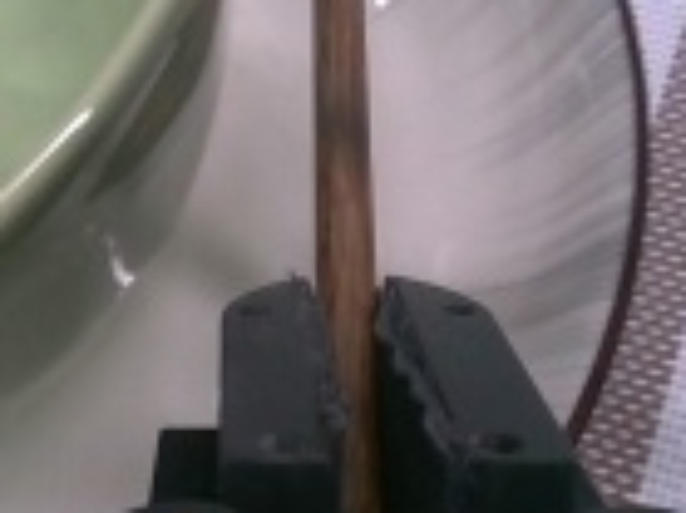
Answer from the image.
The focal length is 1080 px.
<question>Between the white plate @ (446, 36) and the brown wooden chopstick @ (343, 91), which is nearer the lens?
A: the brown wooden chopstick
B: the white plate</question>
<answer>A</answer>
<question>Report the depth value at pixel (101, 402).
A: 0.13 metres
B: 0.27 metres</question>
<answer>A</answer>
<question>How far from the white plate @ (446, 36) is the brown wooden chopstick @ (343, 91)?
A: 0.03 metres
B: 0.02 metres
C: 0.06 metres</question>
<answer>C</answer>
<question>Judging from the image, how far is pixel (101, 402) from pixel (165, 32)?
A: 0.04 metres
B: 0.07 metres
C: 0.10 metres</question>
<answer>B</answer>
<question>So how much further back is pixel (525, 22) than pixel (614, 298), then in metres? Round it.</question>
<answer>0.03 metres</answer>
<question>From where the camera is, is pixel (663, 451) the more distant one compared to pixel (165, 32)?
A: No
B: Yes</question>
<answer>B</answer>
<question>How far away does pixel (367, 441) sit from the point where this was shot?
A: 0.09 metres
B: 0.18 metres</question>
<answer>A</answer>
